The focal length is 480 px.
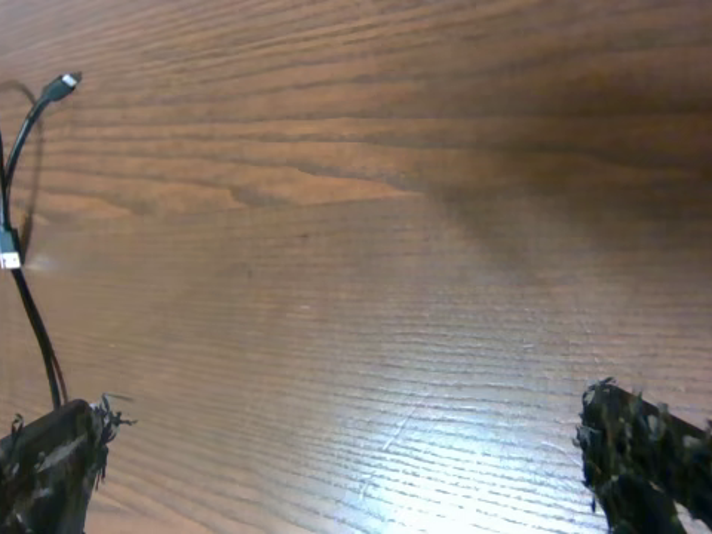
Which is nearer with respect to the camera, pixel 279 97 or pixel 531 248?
pixel 531 248

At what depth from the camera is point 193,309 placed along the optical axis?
27.0 cm

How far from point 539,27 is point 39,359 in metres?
0.363

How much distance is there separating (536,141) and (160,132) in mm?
215

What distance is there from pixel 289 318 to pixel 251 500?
0.098 metres

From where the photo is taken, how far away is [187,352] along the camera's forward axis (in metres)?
0.270

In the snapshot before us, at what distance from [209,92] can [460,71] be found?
0.145 meters

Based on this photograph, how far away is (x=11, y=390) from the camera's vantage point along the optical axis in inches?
13.28

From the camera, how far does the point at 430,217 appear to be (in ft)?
0.710

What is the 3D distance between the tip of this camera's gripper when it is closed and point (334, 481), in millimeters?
149

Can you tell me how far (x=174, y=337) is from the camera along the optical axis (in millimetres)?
274

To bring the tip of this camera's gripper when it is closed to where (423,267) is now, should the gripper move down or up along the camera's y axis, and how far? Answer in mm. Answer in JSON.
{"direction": "up", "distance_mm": 34}

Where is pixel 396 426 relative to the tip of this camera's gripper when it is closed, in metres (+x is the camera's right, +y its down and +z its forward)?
(0.024, 0.037, 0.122)

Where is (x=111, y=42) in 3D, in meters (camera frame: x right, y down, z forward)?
(-0.166, -0.153, 0.314)

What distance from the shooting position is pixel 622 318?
0.605ft

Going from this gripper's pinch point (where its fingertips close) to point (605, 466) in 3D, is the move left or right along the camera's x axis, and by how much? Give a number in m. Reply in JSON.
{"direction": "right", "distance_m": 0.051}

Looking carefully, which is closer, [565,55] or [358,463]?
[565,55]

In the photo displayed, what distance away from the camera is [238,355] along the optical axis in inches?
10.04

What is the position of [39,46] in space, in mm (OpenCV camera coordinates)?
(-242, -168, 350)

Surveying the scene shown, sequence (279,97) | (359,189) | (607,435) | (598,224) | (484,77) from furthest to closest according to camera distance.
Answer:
(279,97) → (359,189) → (484,77) → (598,224) → (607,435)

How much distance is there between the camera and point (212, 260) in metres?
0.266

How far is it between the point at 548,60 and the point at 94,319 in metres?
0.296

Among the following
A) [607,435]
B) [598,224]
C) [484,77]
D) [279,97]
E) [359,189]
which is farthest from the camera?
[279,97]

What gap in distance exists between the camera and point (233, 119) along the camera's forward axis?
0.873 feet

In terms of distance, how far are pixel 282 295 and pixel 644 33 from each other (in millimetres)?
189

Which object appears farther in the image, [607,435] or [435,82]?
[435,82]

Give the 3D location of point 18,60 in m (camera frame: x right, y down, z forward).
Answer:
(-0.266, -0.163, 0.360)
